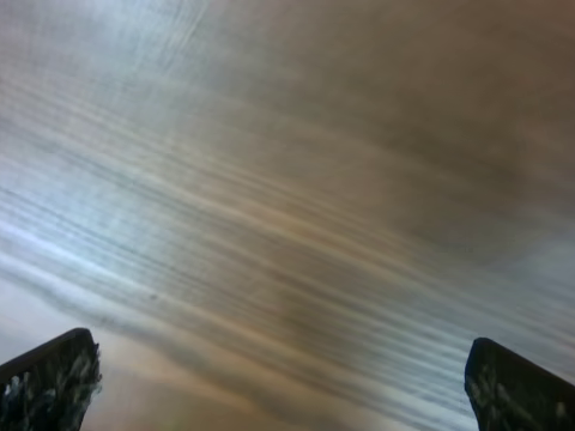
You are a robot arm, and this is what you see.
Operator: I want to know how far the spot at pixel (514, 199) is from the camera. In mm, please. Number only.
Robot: 206
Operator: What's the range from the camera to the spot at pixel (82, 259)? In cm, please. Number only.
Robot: 22.0
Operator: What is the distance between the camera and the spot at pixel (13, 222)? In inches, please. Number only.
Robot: 8.4
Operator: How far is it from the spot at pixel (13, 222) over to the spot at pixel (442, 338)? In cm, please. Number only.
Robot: 25.7
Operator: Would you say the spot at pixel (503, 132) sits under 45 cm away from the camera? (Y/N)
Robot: Y
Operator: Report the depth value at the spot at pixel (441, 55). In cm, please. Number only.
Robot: 18.5
